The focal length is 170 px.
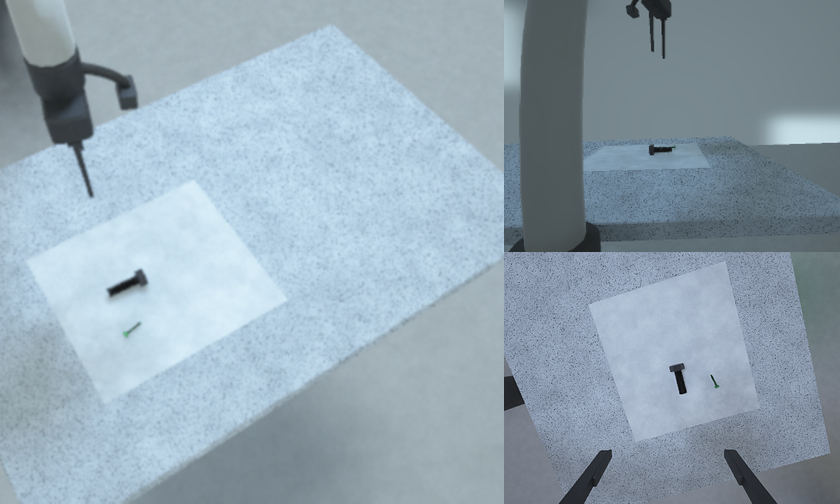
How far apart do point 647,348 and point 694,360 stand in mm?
122

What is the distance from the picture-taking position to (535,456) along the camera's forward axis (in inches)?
57.08

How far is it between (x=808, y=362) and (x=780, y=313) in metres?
0.140

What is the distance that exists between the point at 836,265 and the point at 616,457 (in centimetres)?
183.5

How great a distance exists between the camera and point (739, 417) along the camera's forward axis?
1.458 ft

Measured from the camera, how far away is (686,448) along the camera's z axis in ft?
1.503

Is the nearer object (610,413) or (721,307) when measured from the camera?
(721,307)

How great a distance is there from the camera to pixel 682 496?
1.501 metres

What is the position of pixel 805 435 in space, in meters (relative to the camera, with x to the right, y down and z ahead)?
(0.348, 0.148, 0.451)

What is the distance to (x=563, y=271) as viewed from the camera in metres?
0.392

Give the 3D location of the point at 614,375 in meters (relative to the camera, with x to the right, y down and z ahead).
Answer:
(-0.144, -0.006, 0.428)

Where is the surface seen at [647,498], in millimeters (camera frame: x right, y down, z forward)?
(-70, 332, 481)

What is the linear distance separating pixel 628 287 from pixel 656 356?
176 mm

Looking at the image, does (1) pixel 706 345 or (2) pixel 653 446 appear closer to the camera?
(1) pixel 706 345

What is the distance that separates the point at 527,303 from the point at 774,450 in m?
0.720

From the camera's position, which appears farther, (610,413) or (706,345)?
(610,413)

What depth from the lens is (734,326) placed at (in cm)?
40.9

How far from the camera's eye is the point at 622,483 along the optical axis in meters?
0.474

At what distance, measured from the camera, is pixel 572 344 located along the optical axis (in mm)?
418

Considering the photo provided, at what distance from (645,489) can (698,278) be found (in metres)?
0.562

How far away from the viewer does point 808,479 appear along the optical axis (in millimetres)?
1472
